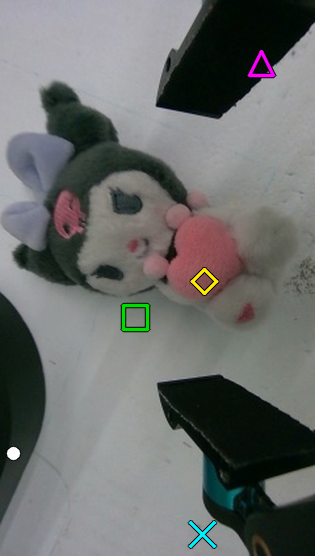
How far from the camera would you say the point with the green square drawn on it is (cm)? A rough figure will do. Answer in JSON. {"answer_cm": 16}
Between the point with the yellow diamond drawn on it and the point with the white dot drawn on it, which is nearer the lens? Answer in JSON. {"answer": "point with the yellow diamond drawn on it"}
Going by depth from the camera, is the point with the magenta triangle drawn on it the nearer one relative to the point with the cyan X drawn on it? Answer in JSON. {"answer": true}
